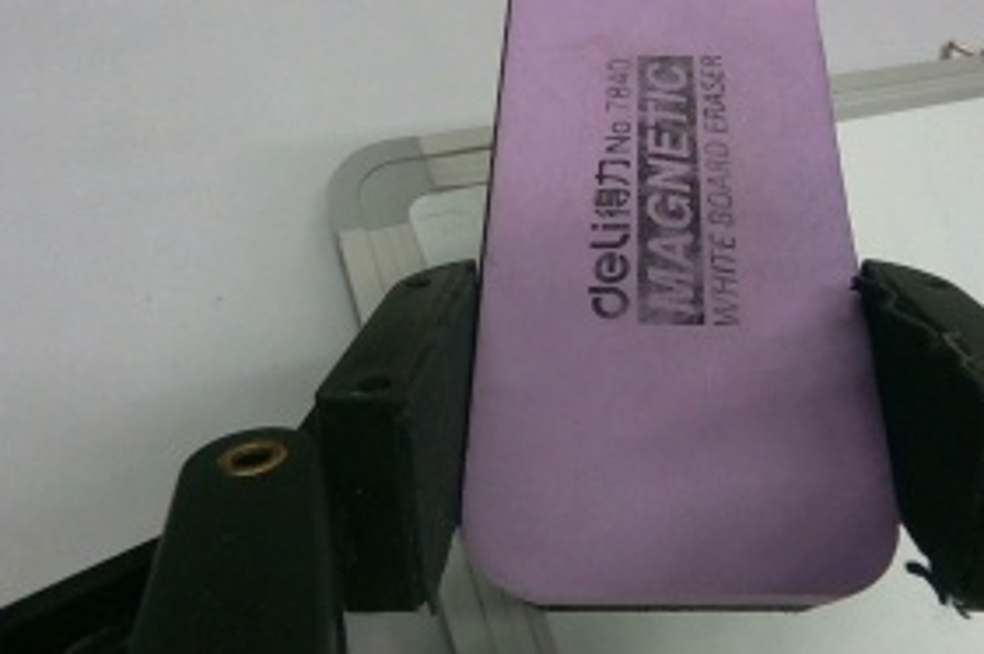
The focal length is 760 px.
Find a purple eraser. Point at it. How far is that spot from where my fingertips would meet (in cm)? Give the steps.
Where the fingertips would meet: at (664, 337), depth ≈ 11.2 cm
Purple eraser: at (681, 459), depth ≈ 8.3 cm
Forward = object depth − fingertip depth = 8.3 − 11.2 = -2.9 cm
Right of the fingertips ≈ -0.1 cm
Down from the fingertips ≈ 1.2 cm
Straight-line distance = √(forward² + right² + down²) = √((-2.9)² + (-0.1)² + 1.2²) = 3.1 cm
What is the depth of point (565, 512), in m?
0.082
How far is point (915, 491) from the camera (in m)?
0.081
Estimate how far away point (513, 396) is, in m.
0.087
